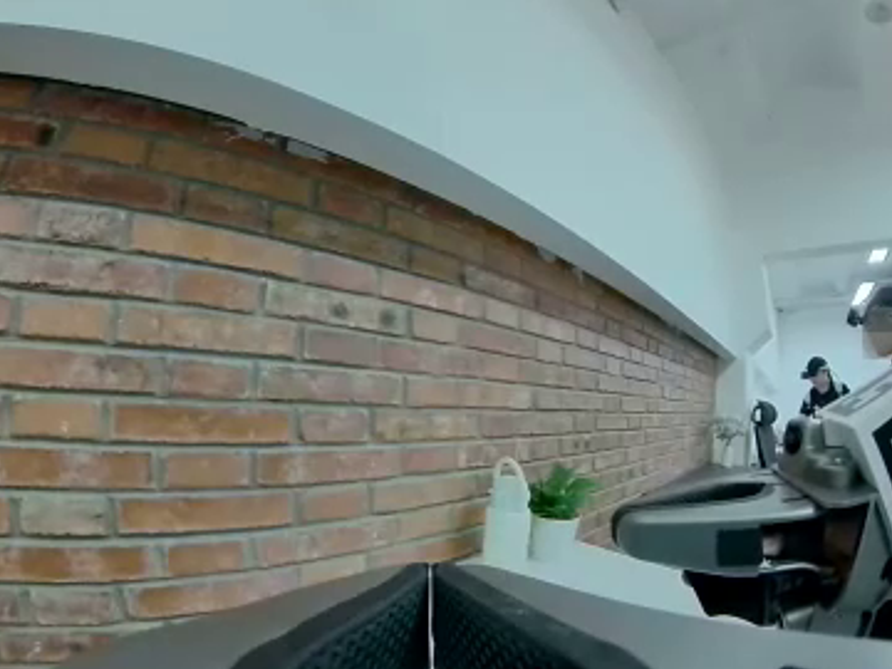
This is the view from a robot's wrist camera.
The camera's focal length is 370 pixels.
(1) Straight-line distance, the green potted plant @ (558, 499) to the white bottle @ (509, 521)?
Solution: 5.7 inches
